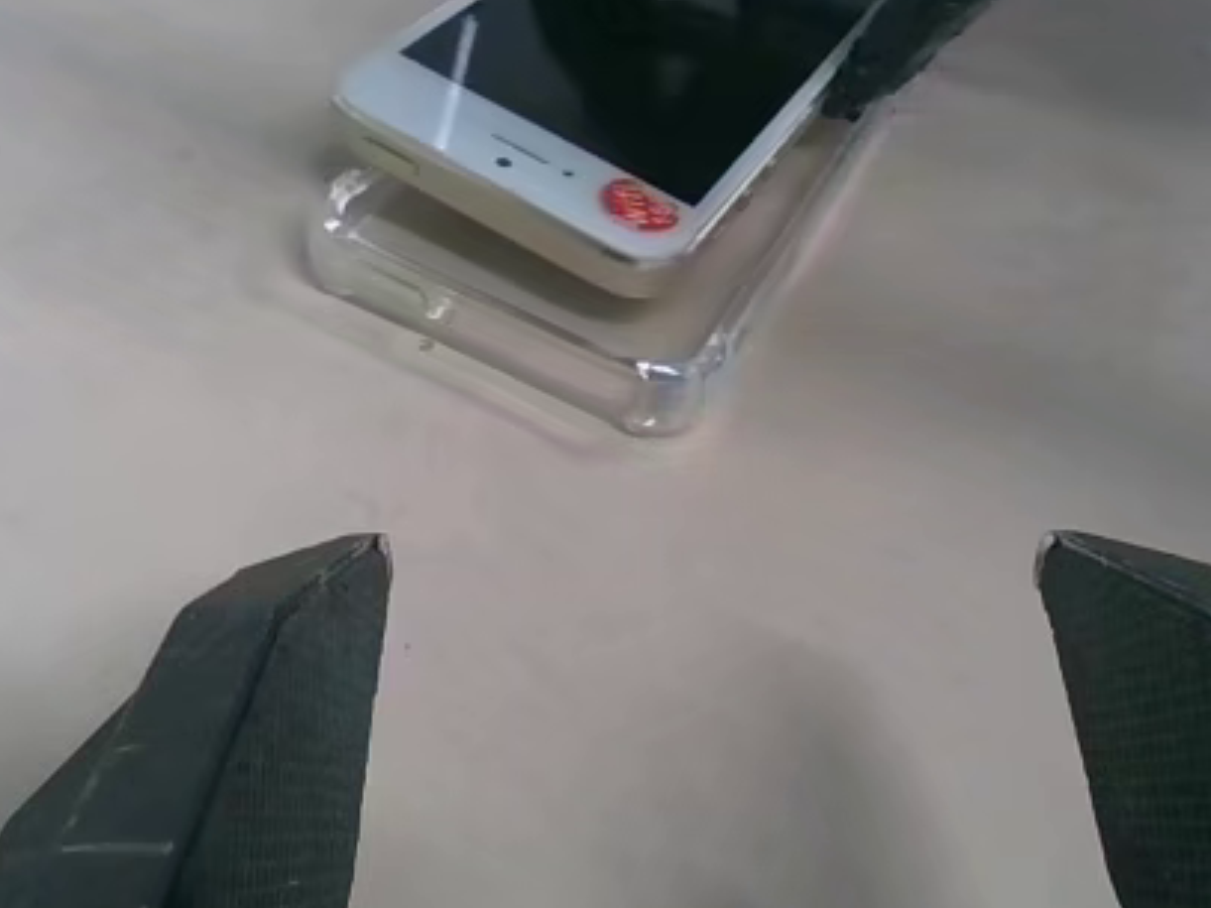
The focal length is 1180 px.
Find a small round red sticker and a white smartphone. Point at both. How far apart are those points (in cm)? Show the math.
Small round red sticker: pixel (626, 197), depth ≈ 15.5 cm
White smartphone: pixel (545, 120), depth ≈ 16.2 cm
Gap in the image plane ≈ 1.7 cm
Depth gap = 16.2 - 15.5 = 0.7 cm
Distance = √(gap in the image plane² + depth gap²) = √(1.7² + 0.7²) = 1.8 cm
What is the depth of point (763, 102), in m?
0.18
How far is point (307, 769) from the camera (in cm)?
8.2
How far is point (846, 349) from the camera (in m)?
0.16
